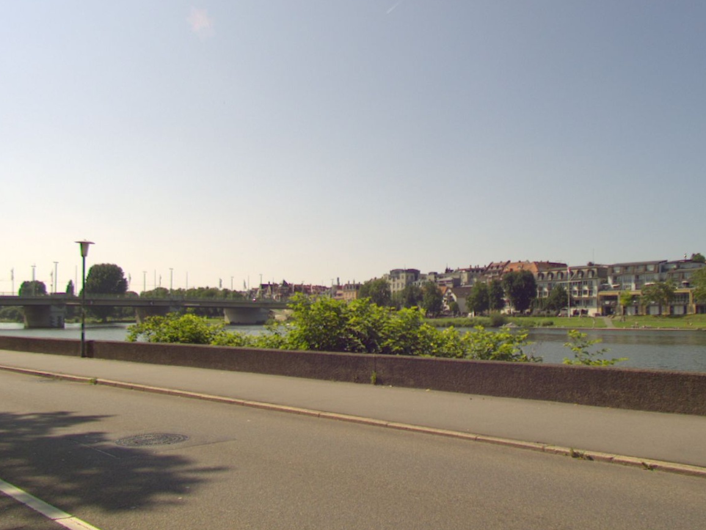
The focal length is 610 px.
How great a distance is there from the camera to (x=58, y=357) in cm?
2261

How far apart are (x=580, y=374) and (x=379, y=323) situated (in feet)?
18.2

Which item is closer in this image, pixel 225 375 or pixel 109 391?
pixel 109 391

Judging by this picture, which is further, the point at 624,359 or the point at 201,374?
the point at 201,374

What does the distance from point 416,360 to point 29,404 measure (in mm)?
6919

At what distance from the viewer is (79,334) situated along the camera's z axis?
21.1 m

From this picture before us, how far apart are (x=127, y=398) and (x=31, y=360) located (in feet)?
40.0

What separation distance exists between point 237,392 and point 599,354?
22.3 feet

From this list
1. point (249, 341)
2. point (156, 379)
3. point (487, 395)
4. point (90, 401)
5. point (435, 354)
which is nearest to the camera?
point (487, 395)

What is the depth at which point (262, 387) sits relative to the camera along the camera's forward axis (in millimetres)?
12292

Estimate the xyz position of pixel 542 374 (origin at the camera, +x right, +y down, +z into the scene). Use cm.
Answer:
(308, 174, 977)

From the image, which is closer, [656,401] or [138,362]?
[656,401]

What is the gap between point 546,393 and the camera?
31.9 feet

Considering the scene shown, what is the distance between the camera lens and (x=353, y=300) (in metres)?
14.8

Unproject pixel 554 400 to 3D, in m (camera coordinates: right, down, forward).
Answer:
(3.23, 2.11, 9.62)

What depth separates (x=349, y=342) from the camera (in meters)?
14.2

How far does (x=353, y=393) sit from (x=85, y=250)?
14157 mm

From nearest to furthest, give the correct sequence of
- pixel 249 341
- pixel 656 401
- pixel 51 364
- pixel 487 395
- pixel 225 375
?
1. pixel 656 401
2. pixel 487 395
3. pixel 225 375
4. pixel 249 341
5. pixel 51 364

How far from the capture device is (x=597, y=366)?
1121 cm

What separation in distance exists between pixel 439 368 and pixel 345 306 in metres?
4.74

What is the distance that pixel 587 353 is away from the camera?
1108cm

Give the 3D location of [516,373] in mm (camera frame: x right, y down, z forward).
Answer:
(2750, 1779, 10104)

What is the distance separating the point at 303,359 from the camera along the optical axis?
44.9 feet
